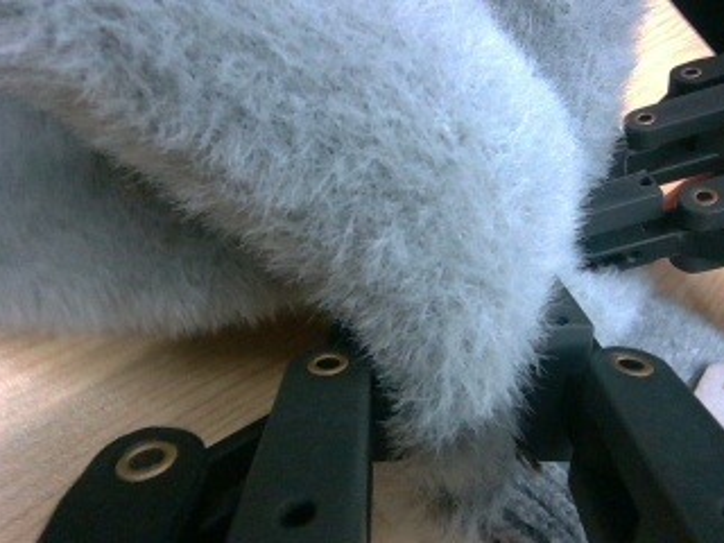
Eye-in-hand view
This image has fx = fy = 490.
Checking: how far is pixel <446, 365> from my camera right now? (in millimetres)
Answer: 72 millimetres
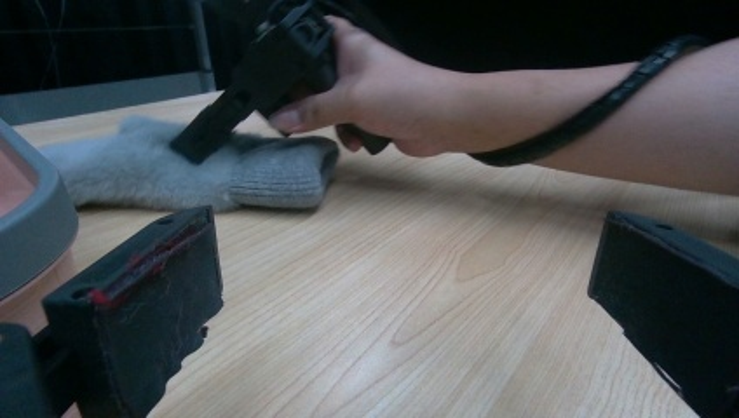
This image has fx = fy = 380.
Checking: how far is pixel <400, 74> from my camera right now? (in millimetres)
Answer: 240 millimetres
